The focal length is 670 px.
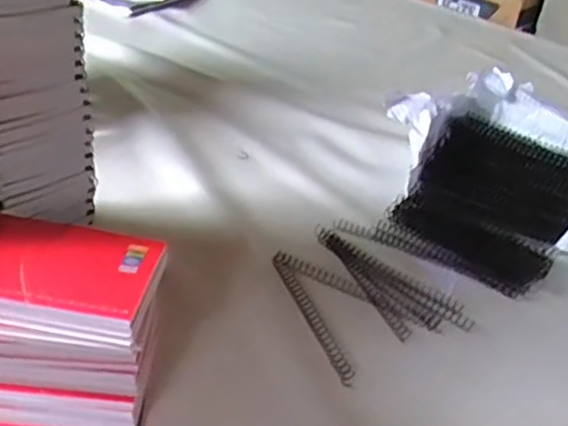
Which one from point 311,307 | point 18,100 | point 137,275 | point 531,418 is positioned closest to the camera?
point 137,275

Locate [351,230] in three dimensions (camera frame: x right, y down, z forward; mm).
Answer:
(68, 18, 686)

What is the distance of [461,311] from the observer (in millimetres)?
595

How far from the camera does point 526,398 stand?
542 mm

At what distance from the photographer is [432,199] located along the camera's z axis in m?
0.719

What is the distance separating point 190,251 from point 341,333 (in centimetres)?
17.5

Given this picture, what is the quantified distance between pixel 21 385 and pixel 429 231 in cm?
41.9

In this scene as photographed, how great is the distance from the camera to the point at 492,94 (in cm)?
77.5

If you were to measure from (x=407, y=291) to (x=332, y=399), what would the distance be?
15.3cm

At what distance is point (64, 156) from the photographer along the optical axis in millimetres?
513

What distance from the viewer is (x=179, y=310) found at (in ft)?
1.868

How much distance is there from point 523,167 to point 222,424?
0.433m

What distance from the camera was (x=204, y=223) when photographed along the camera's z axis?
67.5 centimetres

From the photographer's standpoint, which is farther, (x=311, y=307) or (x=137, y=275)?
(x=311, y=307)

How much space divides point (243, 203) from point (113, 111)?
0.251 metres

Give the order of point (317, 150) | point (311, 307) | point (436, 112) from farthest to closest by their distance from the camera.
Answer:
point (317, 150) → point (436, 112) → point (311, 307)

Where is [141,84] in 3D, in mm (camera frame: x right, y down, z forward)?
(-203, -183, 948)

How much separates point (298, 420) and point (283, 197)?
0.300 meters

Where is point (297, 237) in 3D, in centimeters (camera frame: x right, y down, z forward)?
(1.4, 2.4, 66.7)

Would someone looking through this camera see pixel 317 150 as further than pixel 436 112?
Yes

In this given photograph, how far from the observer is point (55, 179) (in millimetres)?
515

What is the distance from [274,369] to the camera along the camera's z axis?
0.520 meters

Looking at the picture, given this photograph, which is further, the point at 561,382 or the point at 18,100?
the point at 561,382
